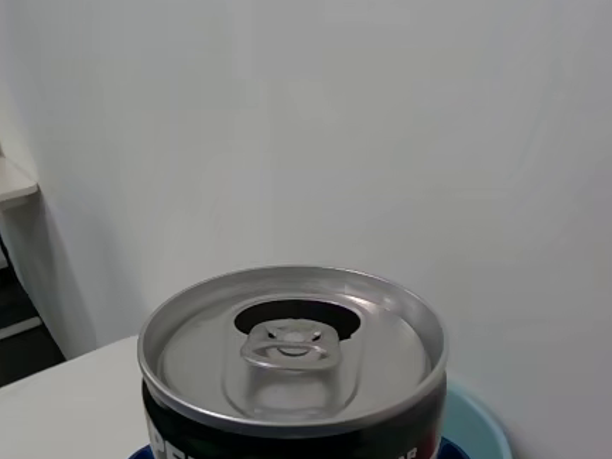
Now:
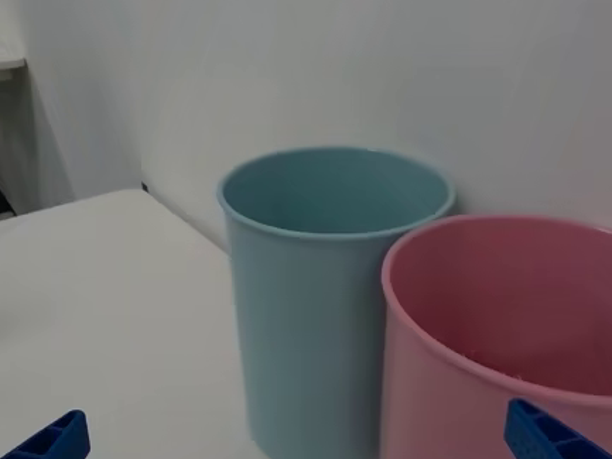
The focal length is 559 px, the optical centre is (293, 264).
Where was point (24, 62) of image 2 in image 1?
[37, 188]
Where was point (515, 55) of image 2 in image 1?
[572, 296]
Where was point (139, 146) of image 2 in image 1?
[146, 289]
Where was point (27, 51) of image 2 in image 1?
[40, 178]
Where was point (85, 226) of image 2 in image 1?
[91, 387]
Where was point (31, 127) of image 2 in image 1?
[49, 247]
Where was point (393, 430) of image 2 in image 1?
out of view
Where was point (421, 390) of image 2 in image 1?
out of view
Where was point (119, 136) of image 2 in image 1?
[127, 275]
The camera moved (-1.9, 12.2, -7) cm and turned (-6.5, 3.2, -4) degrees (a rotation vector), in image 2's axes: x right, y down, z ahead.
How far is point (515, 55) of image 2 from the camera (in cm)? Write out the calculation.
Same point in image 1: (572, 296)
Lens distortion: small
Corrected for the turn = (572, 296) rotated by (6.5, -3.2, 4) degrees = (533, 250)
Parallax in y = 250 - 55 = 195 px
Pixels from centre = 250 - 264 = -14 px
Depth = (focal length * move down - pixels from centre * move ahead) / parallax = (559 * 12.2 - (-14) * (-7)) / 195 = (6819.8 - 98) / 195 = 6721.8 / 195 = 34.5 cm
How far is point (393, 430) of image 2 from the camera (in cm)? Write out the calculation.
Same point in image 1: out of view, so can't triangulate
Estimated depth ≈ 29.9 cm
